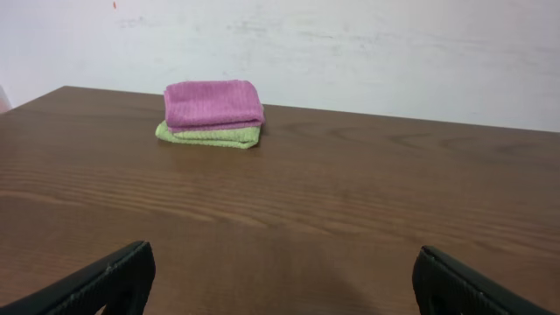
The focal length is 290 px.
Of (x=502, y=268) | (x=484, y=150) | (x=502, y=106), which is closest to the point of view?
(x=502, y=268)

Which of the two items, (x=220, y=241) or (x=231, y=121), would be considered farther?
(x=231, y=121)

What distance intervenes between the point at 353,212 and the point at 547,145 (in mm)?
470

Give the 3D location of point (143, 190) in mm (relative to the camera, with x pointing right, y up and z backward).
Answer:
(-179, -42, -364)

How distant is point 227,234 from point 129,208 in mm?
126

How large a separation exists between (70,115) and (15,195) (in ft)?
0.759

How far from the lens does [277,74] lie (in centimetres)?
62.4

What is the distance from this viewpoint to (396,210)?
36.2cm

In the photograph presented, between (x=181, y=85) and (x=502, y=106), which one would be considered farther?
(x=502, y=106)

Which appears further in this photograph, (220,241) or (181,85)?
(181,85)

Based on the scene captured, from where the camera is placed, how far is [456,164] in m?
0.463

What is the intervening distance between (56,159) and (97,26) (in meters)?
0.352

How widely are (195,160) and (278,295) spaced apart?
0.805 feet

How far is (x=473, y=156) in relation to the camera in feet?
1.601

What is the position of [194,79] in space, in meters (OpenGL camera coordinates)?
(-0.198, 0.179, -0.645)

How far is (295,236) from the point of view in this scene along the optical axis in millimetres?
316

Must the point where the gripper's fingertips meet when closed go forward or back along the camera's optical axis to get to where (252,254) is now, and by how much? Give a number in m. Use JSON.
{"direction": "forward", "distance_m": 0.197}

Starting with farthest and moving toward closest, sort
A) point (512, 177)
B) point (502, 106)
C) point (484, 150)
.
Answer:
1. point (502, 106)
2. point (484, 150)
3. point (512, 177)

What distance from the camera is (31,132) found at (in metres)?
0.468

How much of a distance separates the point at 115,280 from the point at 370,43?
608 mm

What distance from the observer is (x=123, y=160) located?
41.7 cm

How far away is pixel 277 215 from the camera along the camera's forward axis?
342 millimetres

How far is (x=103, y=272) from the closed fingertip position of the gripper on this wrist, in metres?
0.050

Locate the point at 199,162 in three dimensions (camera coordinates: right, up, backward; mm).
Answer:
(-124, -7, -424)

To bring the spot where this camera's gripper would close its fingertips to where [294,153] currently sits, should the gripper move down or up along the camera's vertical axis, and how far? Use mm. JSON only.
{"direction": "up", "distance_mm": 41}

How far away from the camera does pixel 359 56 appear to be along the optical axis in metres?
0.588

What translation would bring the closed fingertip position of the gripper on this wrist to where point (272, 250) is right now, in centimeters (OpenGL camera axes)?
(-0.9, -6.4, -20.3)
